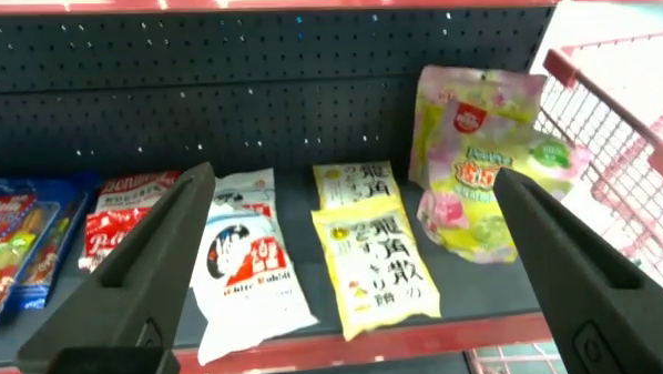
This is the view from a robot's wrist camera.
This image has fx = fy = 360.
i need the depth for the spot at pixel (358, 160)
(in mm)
Roughly 600 mm.

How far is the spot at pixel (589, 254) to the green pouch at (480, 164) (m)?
~0.350 m

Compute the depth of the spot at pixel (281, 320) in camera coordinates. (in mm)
404 mm.

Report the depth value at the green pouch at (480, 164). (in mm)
The green pouch at (480, 164) sits about 422 mm away.

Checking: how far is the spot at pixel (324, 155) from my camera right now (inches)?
Roughly 23.1 in.

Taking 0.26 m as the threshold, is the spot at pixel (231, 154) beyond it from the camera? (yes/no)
yes

